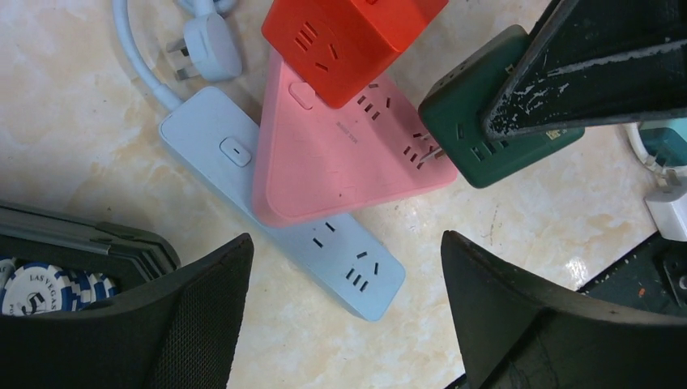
Q1. Suppose the white plug at [666, 202] gets towed away from the pink triangular power strip at [339, 156]. Which side of the white plug at [666, 202] is at the front, left or right?
A1. right

Q2. Cropping slivers off the image's lower edge, which object is lost sooner, the red cube socket at [339, 40] or the pink triangular power strip at [339, 156]?
A2. the pink triangular power strip

Q3. To swap the white plug at [666, 202] and the pink triangular power strip at [339, 156], which way should someone at the camera slide the white plug at [666, 202], left or right?
A3. left

